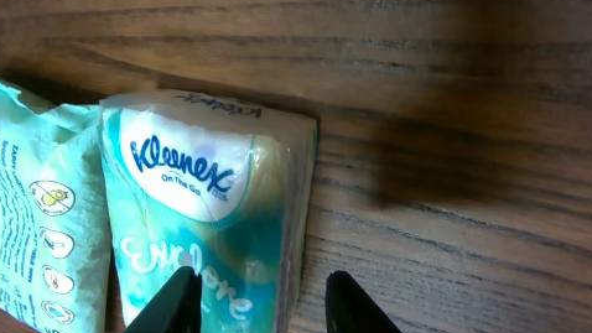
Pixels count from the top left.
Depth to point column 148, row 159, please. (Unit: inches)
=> Around 3.8 in.
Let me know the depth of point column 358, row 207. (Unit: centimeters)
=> Around 11.3 cm.
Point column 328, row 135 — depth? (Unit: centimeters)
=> Around 10.8 cm.
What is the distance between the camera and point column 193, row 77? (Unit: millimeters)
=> Around 114 mm.
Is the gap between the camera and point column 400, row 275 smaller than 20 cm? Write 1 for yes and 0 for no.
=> 1
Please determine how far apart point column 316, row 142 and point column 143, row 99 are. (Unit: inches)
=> Around 1.8 in.
